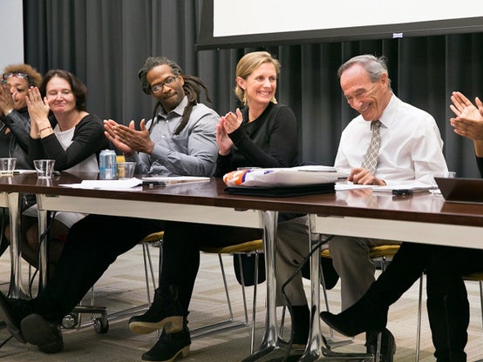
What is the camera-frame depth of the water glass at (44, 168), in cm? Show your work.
Edges: (33, 164), (54, 164)
Real span across the view ≈ 7.7 cm
Span in the image = 54 - 33 = 21 px
Focal length ≈ 830 px
Distance = focal length * real span / span in the image = 830 * 7.7 / 21 = 304.3 cm
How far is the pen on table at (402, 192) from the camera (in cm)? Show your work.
Edges: (391, 192), (413, 191)
Real span across the view ≈ 5.9 cm
Span in the image = sqrt((413 - 391)^2 + (192 - 191)^2) = 22 px
Distance = focal length * real span / span in the image = 830 * 5.9 / 22 = 222.6 cm
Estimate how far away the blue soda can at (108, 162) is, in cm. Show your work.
Edges: (107, 149), (107, 179)
Real span across the view ≈ 10.6 cm
Span in the image = 179 - 149 = 30 px
Distance = focal length * real span / span in the image = 830 * 10.6 / 30 = 293.3 cm
